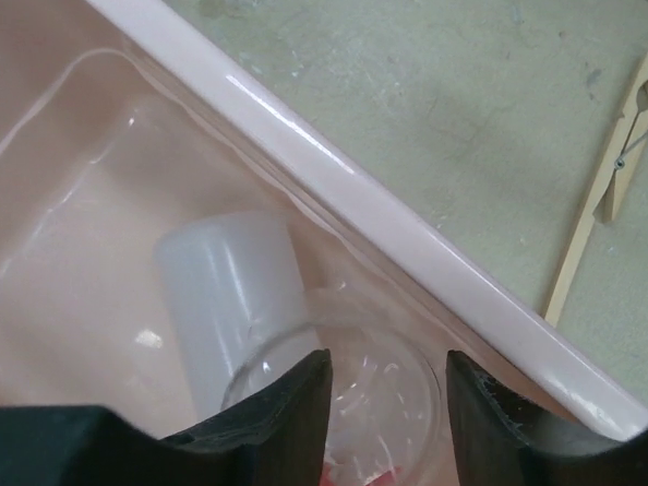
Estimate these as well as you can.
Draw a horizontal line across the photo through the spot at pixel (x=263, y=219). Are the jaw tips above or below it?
The jaw tips appear below the spot at pixel (x=263, y=219) in the photo.

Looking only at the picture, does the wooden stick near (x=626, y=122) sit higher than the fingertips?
Yes.

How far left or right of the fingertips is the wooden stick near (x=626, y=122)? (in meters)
My estimate is 0.119 meters to the right.

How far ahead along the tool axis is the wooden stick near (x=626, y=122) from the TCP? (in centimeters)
12.8 centimeters along the approach axis.

